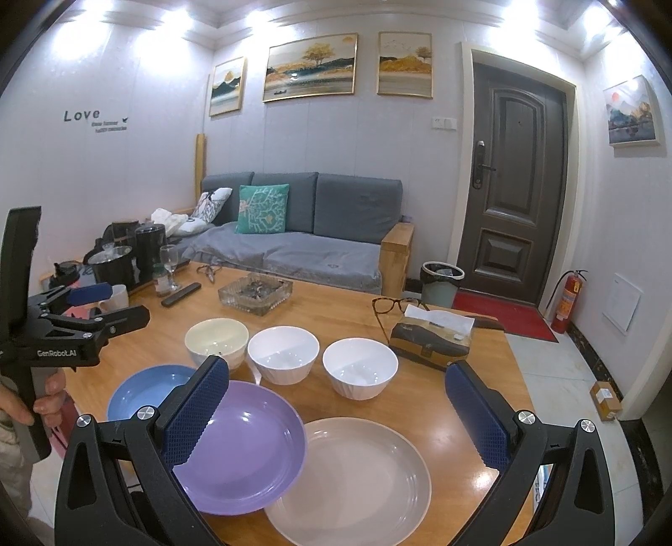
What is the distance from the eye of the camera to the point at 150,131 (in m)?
1.446

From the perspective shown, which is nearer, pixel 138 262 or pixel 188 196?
pixel 138 262

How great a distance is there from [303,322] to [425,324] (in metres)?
0.277

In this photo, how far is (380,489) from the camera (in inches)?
9.41

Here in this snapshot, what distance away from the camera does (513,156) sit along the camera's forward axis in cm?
146.7

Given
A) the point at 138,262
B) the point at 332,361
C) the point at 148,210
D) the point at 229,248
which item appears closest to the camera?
the point at 332,361

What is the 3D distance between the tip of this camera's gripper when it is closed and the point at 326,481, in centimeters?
23.6

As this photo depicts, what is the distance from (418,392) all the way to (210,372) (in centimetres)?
40.1

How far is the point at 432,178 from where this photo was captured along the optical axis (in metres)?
1.599

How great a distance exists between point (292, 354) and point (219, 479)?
0.270 m

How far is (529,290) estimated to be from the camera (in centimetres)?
178.8

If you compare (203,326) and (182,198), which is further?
(182,198)

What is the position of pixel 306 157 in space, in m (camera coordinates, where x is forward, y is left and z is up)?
(1.825, 0.219, 0.999)

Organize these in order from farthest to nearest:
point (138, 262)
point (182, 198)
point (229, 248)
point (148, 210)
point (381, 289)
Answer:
point (182, 198)
point (148, 210)
point (229, 248)
point (381, 289)
point (138, 262)

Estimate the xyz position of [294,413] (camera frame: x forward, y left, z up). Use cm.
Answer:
(29.3, 5.1, -16.0)

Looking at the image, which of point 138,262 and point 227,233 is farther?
point 227,233

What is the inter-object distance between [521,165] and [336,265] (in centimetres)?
168.1

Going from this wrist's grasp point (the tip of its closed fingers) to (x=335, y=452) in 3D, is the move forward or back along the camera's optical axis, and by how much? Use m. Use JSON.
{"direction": "forward", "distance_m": 0.160}

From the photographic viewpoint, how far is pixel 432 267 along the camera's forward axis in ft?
5.366

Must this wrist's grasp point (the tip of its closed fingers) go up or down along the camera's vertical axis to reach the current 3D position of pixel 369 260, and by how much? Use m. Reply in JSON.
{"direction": "up", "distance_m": 0.177}

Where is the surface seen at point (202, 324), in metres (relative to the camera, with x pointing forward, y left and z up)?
(0.445, 0.254, -0.074)

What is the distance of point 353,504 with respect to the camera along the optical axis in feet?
0.724

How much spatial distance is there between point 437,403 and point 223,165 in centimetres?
247.7

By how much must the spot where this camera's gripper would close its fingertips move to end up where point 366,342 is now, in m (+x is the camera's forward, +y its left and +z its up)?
(0.317, -0.054, -0.064)

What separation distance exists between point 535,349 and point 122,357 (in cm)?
197.9

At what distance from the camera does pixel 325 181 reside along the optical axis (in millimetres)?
1729

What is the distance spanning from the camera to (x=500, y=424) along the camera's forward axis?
0.063 metres
